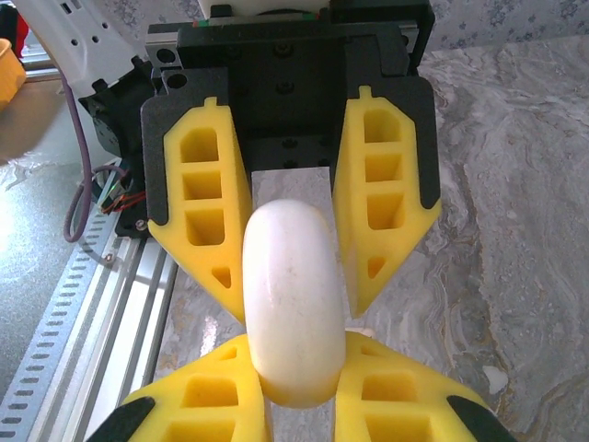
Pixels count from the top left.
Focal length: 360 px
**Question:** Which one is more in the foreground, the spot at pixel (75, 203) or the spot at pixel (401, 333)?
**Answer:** spot at pixel (401, 333)

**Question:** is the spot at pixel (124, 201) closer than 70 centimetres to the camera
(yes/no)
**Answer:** yes

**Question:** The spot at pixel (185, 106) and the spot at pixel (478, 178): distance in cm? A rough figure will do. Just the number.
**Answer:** 40

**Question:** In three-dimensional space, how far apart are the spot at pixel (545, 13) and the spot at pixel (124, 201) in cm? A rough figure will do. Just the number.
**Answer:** 74

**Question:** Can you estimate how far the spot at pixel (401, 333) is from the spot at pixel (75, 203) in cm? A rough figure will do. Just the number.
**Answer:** 43

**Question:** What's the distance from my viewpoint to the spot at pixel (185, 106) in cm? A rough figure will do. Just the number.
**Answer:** 11

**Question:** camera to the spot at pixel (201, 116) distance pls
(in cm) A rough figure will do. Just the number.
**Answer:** 10

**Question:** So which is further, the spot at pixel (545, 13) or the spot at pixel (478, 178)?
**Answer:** spot at pixel (545, 13)

